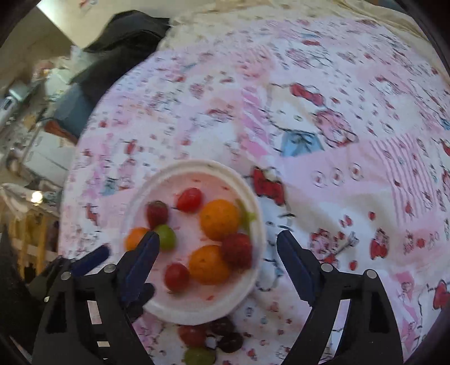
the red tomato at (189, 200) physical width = 3 cm
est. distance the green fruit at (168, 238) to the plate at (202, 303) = 8 cm
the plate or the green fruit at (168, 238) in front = the plate
